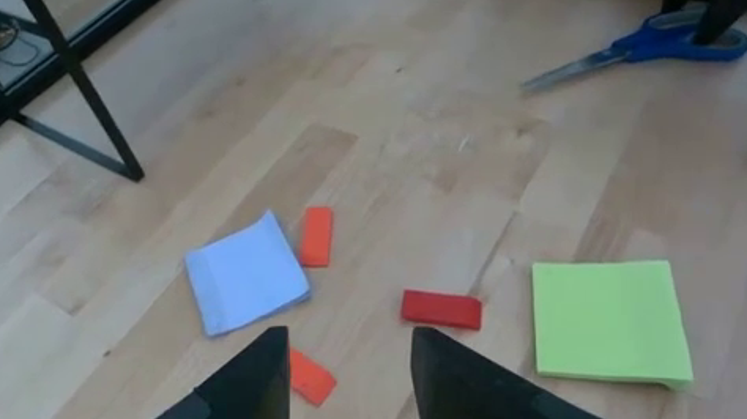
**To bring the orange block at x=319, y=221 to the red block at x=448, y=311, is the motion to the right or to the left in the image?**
right

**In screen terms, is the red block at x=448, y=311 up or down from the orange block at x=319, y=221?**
down

